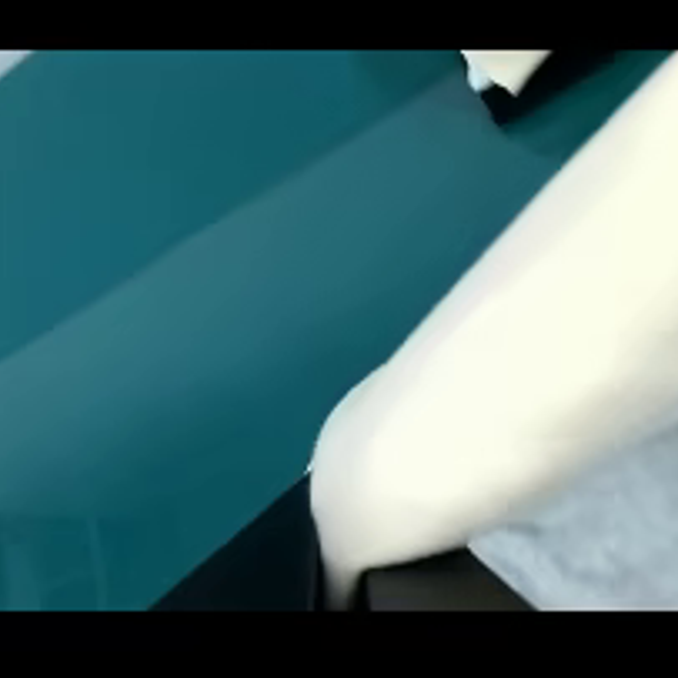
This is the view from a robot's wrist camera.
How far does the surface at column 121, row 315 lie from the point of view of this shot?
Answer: 620 millimetres.
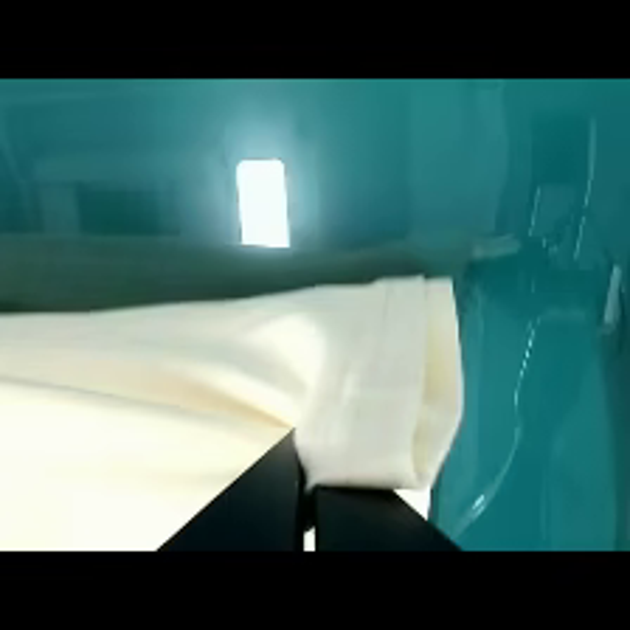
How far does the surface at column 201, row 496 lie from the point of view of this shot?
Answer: 254 millimetres.
